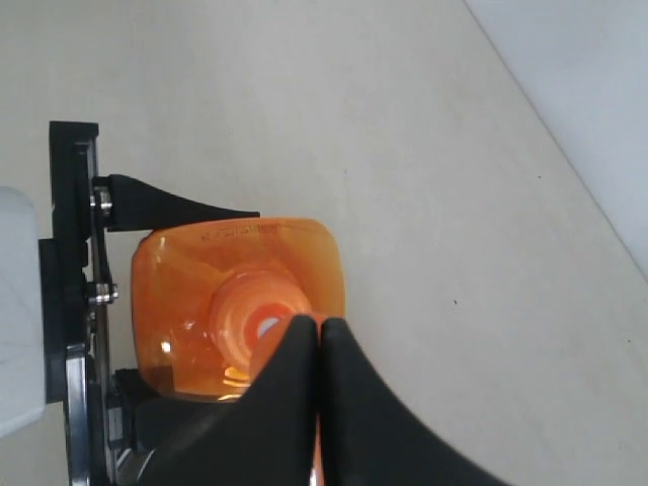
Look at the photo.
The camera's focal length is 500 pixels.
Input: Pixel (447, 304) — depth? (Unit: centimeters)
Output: Its depth is about 42.6 cm.
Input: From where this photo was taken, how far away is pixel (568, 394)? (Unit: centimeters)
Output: Depth: 40.3 cm.
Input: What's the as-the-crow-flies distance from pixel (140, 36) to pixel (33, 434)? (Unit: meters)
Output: Roughly 0.380 m.
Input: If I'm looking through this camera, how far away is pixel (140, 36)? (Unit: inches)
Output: About 20.5 in.
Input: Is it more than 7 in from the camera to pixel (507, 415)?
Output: yes
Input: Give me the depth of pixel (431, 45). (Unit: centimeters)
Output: Roughly 55.9 cm from the viewpoint.
